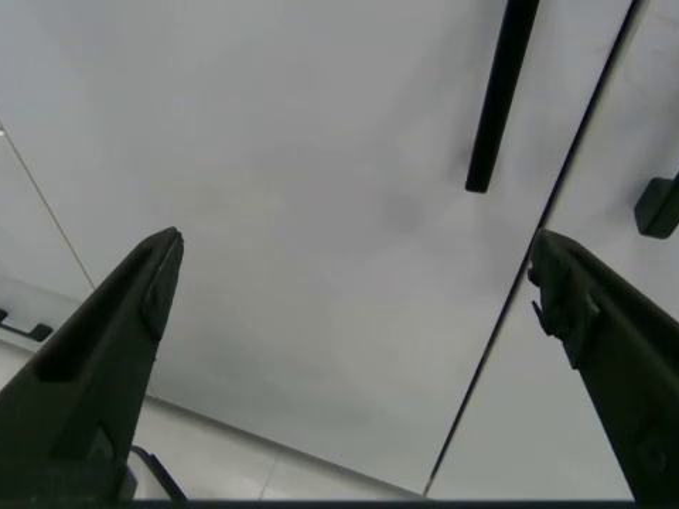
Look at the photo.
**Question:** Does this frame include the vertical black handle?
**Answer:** Yes

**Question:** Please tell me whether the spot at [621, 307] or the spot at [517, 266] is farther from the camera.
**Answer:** The spot at [517, 266]

